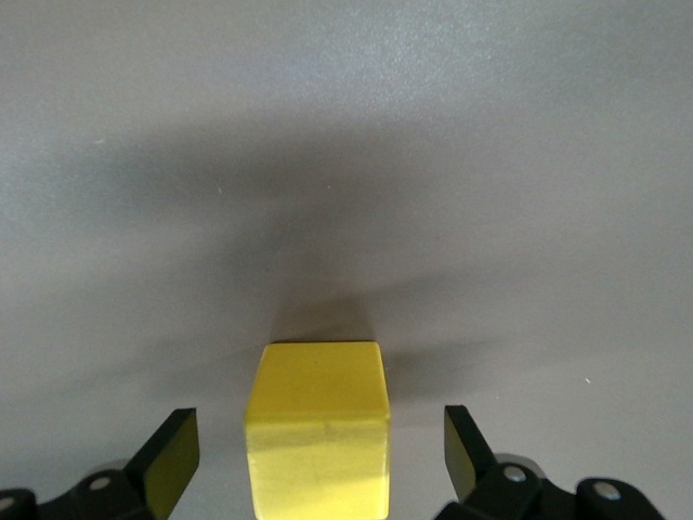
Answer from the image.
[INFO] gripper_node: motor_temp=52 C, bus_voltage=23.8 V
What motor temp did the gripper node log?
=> 52 C
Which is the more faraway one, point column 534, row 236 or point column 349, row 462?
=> point column 534, row 236
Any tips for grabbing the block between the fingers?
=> Center it between the fingers and close slowly on its two opposite side faces so it doesn't get pushed or twisted.
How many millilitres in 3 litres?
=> 3000 mL
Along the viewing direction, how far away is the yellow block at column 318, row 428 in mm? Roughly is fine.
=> about 138 mm
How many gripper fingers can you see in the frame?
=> Two fingers are visible, one on each side.
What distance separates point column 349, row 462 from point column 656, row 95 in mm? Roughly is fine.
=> about 171 mm
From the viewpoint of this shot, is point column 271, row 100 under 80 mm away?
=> no
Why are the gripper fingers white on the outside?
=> They aren't white, the fingers are black.
